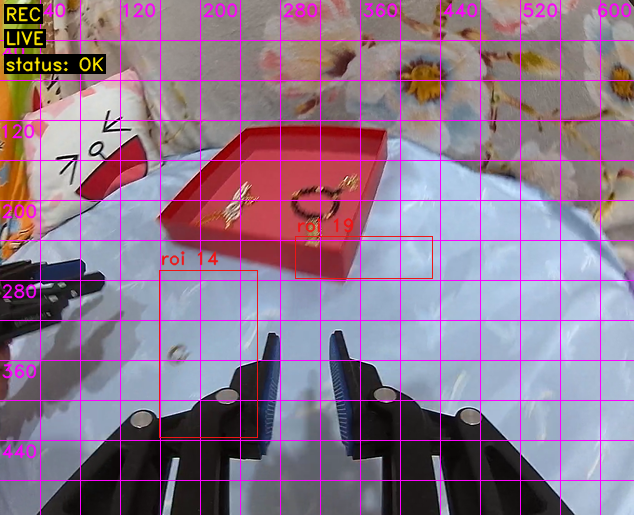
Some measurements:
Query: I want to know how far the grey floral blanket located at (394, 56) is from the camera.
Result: 30.7 centimeters
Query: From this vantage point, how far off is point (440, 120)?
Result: 35.2 centimeters
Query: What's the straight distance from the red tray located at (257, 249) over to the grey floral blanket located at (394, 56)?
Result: 31.6 centimeters
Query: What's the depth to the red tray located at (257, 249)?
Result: 28.3 centimeters
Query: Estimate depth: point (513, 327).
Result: 21.0 centimeters
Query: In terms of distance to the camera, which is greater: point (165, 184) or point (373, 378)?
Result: point (165, 184)
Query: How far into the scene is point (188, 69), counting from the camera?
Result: 42.6 centimeters
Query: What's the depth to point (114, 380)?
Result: 19.1 centimeters
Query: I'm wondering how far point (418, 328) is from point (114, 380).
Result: 27.6 centimeters
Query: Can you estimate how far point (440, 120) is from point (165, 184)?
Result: 47.7 centimeters
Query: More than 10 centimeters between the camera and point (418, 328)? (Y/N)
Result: Y
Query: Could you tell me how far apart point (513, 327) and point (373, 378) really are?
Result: 20.5 centimeters
